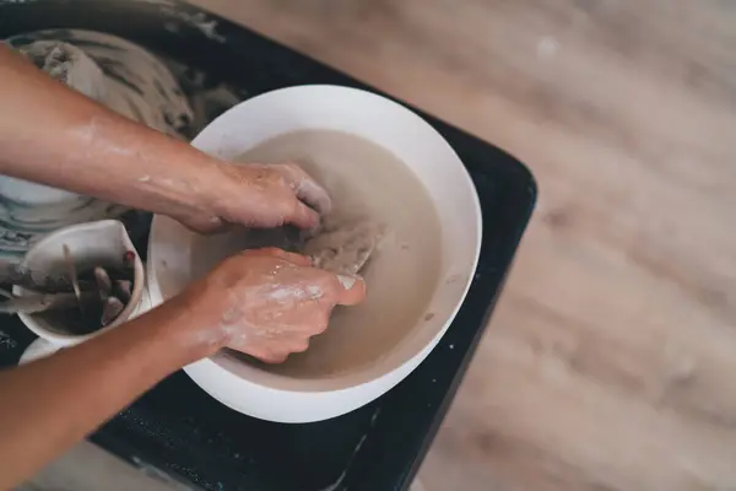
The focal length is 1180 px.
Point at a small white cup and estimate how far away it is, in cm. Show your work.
Pixel: (84, 255)
Endpoints: (38, 335), (119, 222)
Span in the image = √((119 - 38)² + (335 - 222)²) = 139 px
Physical span ≈ 11.8 cm
Depth = focal length · physical span / span in the image = 1180 · 11.8 / 139 = 100.2 cm
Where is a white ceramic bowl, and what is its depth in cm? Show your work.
Pixel: (453, 248)
Endpoints: (271, 420), (384, 98)
Span in the image = √((384 - 271)² + (420 - 98)²) = 341 px
Physical span ≈ 31.7 cm
Depth = focal length · physical span / span in the image = 1180 · 31.7 / 341 = 109.7 cm
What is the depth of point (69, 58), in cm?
106.1
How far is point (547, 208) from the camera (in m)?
1.45
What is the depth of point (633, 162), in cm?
148.4
